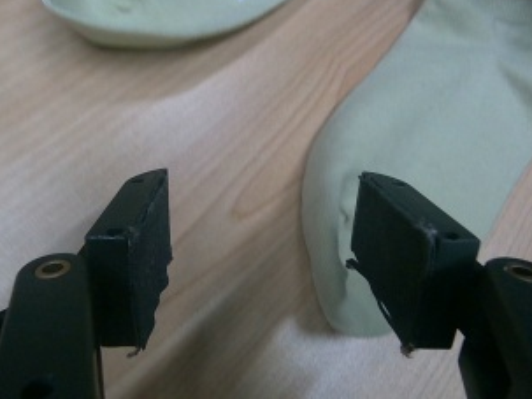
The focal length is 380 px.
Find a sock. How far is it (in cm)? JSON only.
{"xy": [483, 81], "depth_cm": 16.5}
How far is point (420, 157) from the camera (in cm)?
14.7
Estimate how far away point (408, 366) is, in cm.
11.8
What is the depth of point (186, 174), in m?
0.130
